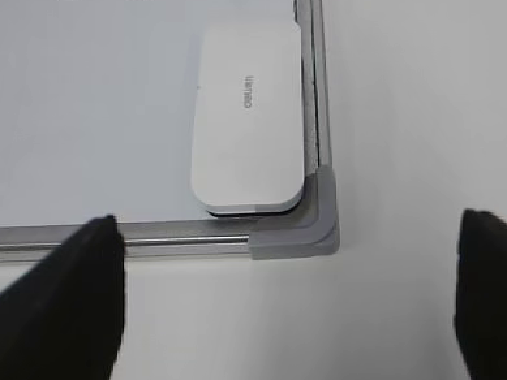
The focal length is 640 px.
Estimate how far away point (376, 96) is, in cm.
40.6
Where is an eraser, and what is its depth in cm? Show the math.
Pixel: (249, 116)
Opposite edges: (194, 117), (303, 117)
Apparent size = 303 - 194 = 109 px
Physical size ≈ 6.0 cm
Depth = focal length * physical size / apparent size = 640 * 6.0 / 109 = 35.2 cm
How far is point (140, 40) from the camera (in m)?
0.44
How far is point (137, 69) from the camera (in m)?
0.43
